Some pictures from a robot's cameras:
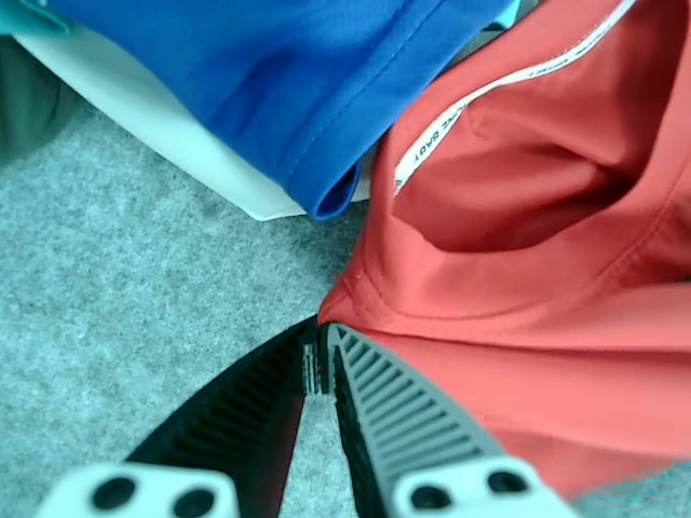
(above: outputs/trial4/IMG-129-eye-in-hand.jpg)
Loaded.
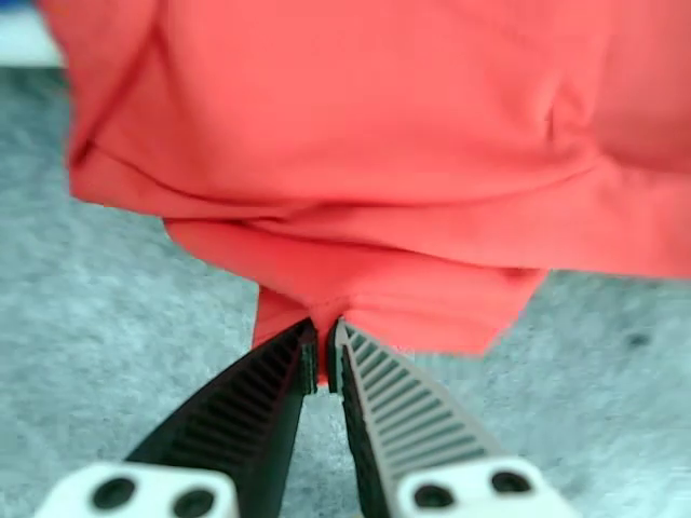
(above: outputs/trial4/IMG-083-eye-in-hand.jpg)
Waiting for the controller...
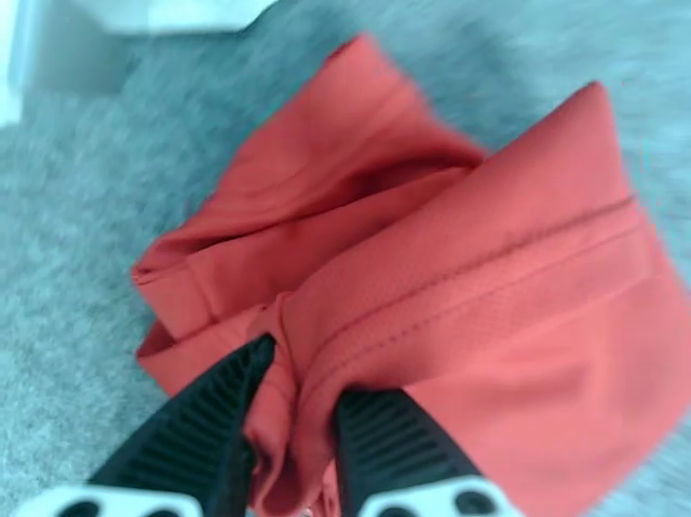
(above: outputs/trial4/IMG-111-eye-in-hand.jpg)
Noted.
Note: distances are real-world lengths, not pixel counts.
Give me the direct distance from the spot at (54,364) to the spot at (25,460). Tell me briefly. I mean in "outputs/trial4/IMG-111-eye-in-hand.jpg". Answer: Just about 3.9 cm.
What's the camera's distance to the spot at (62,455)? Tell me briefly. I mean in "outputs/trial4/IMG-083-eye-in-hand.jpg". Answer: 20.1 cm.
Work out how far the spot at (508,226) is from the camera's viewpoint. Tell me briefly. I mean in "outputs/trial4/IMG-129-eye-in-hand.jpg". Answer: It's roughly 15.1 cm from the lens.
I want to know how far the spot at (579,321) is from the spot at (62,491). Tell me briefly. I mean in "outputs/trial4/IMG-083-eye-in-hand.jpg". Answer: About 16.2 cm apart.
